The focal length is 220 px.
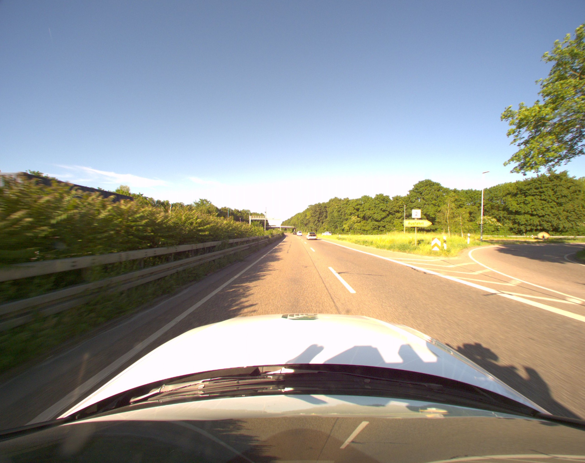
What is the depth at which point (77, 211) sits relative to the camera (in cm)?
355

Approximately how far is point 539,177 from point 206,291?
7881cm

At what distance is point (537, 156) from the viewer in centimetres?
1418

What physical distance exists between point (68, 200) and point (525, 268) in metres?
15.6

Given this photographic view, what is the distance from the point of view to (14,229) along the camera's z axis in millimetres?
3239

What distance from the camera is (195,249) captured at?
25.4 ft

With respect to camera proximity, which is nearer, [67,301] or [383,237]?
[67,301]

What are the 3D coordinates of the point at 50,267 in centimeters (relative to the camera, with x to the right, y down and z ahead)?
(-347, 51, 308)

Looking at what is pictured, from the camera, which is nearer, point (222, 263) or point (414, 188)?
point (222, 263)

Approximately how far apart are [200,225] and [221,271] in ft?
6.86

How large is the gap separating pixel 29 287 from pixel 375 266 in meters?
9.61

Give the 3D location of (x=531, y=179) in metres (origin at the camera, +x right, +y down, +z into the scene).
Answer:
(56.48, -12.12, 52.67)

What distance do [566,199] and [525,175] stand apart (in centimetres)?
5491

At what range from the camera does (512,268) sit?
937cm

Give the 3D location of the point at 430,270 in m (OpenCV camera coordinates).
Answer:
(5.10, 1.53, 8.33)

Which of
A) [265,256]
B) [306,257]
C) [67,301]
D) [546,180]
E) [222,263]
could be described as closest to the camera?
[67,301]

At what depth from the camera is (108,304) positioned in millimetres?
3640

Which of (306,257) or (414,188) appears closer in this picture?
(306,257)

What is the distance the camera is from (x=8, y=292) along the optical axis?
282 cm

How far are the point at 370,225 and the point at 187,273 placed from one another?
76645mm

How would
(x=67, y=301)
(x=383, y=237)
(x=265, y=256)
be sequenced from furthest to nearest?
(x=383, y=237)
(x=265, y=256)
(x=67, y=301)

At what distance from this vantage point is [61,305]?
318 cm

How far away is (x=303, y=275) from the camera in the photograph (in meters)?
7.71
